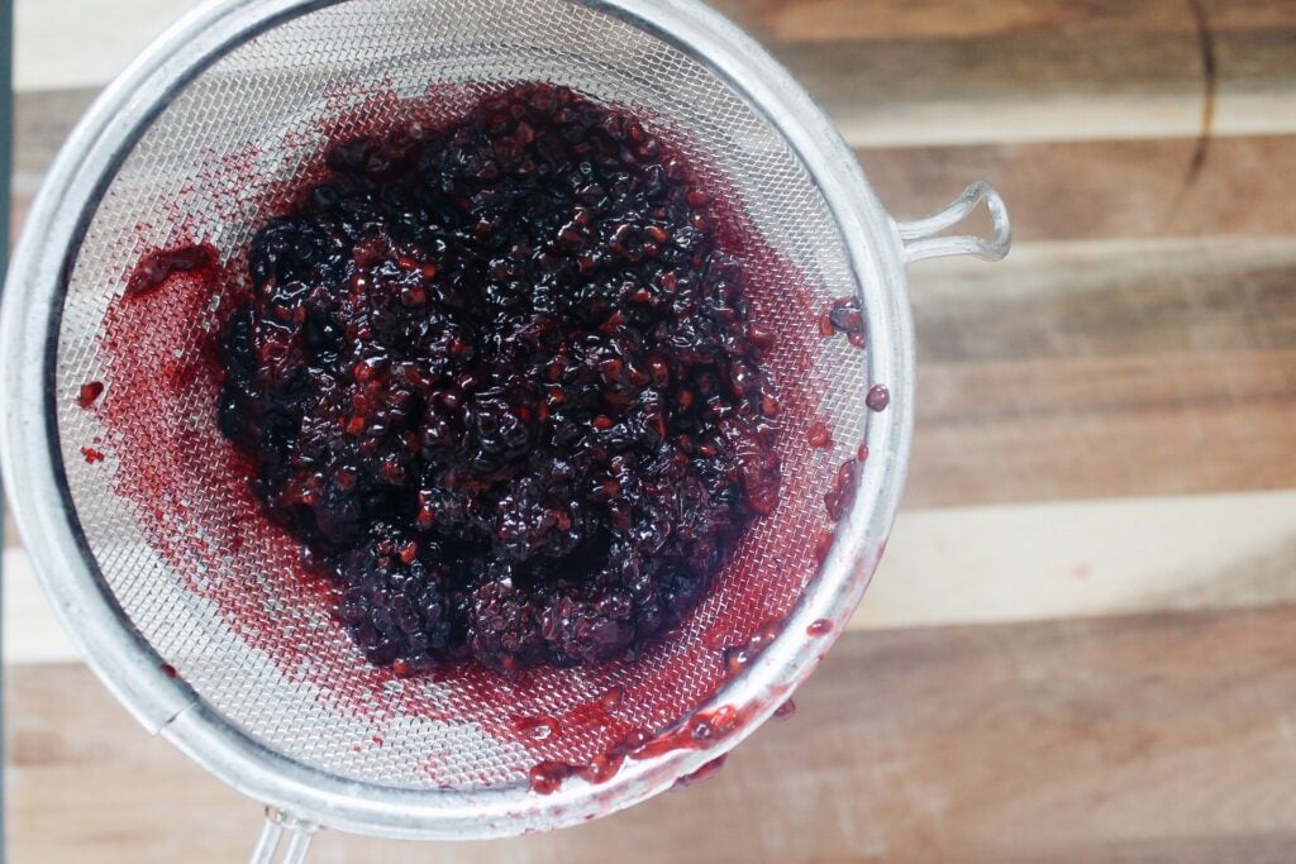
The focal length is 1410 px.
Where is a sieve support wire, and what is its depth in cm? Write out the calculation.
Location: (953, 216)
Edge pixels: (903, 242), (1008, 215)
Apparent size = √((1008 - 903)² + (242 - 215)²) = 108 px
True size ≈ 2.1 cm
Distance from the camera = focal length × true size / apparent size = 1410 × 2.1 / 108 = 27.4 cm
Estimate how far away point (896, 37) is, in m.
0.338
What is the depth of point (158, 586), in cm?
28.8
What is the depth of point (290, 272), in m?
0.287
